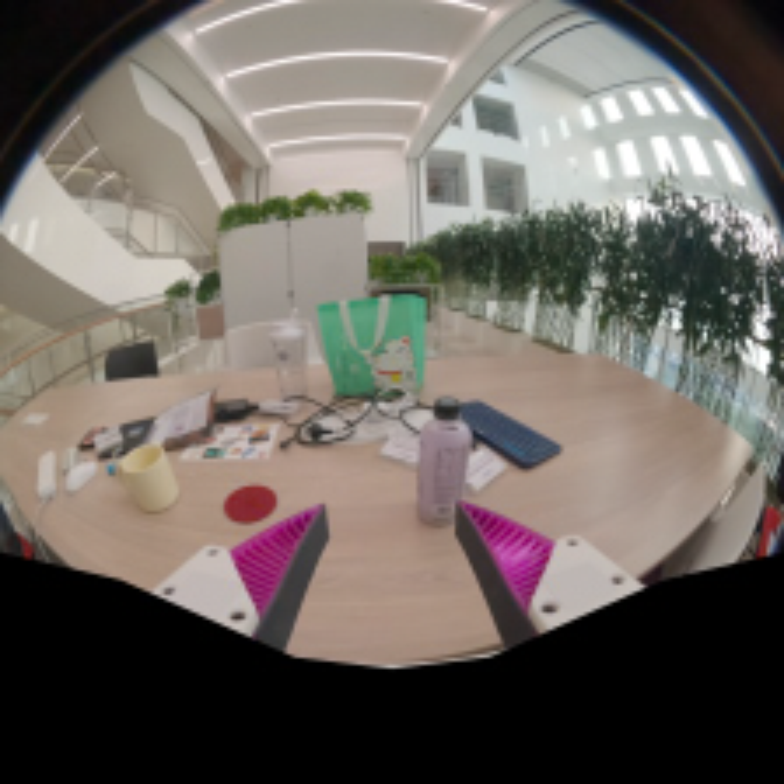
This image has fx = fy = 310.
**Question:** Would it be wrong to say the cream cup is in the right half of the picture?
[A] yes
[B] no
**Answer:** [A] yes

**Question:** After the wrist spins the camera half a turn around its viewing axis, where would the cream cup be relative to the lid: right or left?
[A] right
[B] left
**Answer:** [A] right

